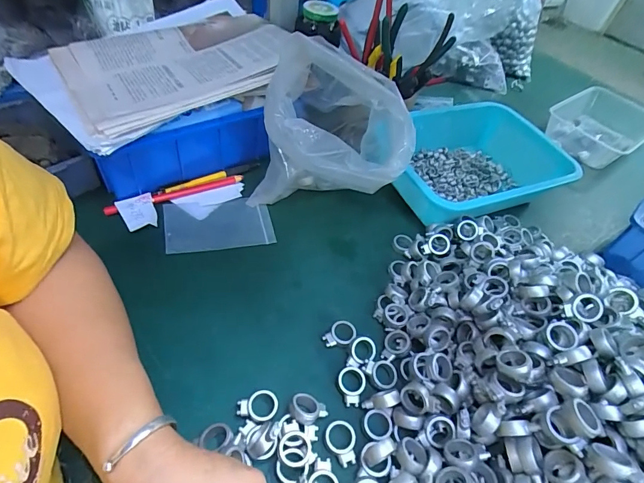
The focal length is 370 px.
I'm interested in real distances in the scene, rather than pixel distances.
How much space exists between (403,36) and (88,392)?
59.7 cm

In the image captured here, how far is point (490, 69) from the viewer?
2.453 feet

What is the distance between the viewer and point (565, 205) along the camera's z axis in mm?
581

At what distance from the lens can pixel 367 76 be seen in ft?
1.38

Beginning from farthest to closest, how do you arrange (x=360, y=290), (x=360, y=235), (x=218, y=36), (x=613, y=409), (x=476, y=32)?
(x=476, y=32)
(x=218, y=36)
(x=360, y=235)
(x=360, y=290)
(x=613, y=409)

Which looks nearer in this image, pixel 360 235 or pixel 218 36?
pixel 360 235

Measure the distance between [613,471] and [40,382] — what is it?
1.211ft

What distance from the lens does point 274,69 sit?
450mm

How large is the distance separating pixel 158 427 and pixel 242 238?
256mm

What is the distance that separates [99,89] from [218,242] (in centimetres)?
24.6

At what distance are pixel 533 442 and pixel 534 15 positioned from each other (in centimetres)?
79.4

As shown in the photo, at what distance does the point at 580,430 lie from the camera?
0.27m

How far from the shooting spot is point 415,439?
31.6 cm

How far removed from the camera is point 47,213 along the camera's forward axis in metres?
0.26

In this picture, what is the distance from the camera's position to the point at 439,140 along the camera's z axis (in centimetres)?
59.7

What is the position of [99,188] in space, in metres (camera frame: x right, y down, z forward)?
(-0.284, -0.067, 0.475)

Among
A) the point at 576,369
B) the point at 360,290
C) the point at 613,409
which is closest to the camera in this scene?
the point at 613,409

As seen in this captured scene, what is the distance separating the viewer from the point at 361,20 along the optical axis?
0.67 metres

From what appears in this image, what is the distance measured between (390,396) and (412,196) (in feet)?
0.86

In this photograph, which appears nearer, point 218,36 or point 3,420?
point 3,420

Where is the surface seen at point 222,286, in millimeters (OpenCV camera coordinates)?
(-111, 50, 417)

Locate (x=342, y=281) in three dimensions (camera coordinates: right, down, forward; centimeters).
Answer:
(2.4, 4.7, 43.2)
